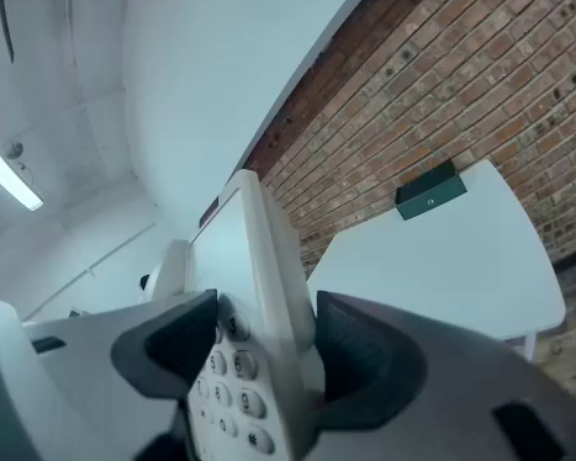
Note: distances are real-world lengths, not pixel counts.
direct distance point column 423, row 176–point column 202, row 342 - 0.826 meters
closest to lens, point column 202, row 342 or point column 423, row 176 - Point column 202, row 342
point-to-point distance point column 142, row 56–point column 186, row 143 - 0.840 meters
